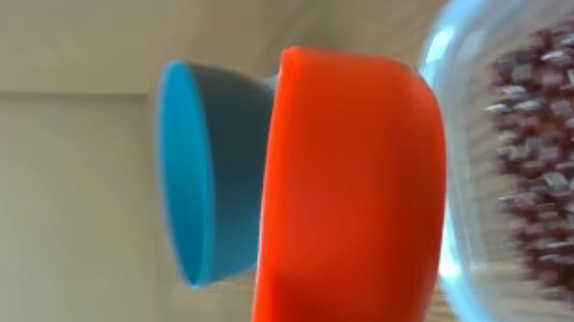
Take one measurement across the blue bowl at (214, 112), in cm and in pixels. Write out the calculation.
Real span ≈ 16.2 cm
Opposite edges: (196, 286), (218, 70)
Span in the image = √((218 − 196)² + (286 − 70)²) = 217 px
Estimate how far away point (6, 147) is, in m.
1.096
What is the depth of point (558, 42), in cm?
18.7
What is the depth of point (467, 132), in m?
0.197
